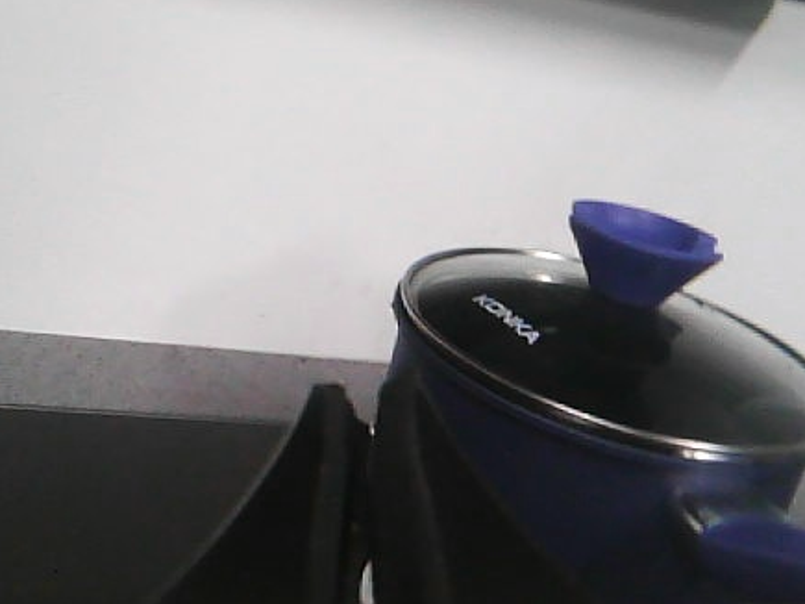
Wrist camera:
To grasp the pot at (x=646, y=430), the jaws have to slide right.
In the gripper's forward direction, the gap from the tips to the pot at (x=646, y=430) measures 13.7 centimetres.
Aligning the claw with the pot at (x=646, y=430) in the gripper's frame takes 8.7 centimetres to the right and 9.5 centimetres down.
